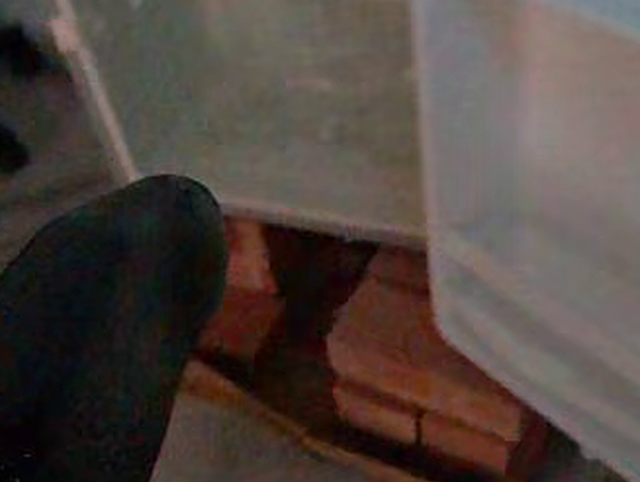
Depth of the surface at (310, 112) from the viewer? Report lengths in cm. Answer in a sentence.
The camera's distance to the surface at (310, 112) comes out to 89.4cm.
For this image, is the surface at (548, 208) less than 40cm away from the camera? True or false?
False
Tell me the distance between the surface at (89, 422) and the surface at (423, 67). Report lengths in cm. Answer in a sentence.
The segment joining the surface at (89, 422) and the surface at (423, 67) has a length of 40.8cm.
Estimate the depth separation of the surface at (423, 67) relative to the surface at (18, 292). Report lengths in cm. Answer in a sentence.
The distance from the camera to the surface at (423, 67) minus the distance to the surface at (18, 292) comes out to 38.0cm.
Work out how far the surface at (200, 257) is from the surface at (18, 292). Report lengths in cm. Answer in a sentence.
Taking depth into account, the surface at (200, 257) and the surface at (18, 292) are 2.6cm apart.
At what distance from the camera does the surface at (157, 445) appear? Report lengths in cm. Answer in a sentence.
The surface at (157, 445) sits 9.0cm from the camera.
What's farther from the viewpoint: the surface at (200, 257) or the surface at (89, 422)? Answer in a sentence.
Between the surface at (200, 257) and the surface at (89, 422), the more distant from the lens is the surface at (200, 257).
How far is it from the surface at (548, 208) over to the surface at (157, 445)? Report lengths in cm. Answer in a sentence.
The vector from the surface at (548, 208) to the surface at (157, 445) has a length of 49.6cm.
